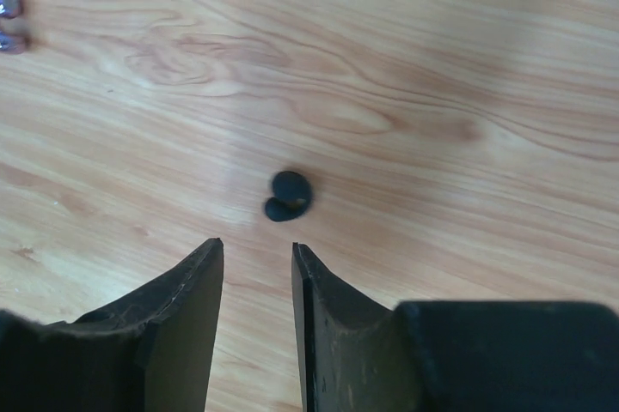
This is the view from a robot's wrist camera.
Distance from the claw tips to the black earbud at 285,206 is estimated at 3.8 cm.
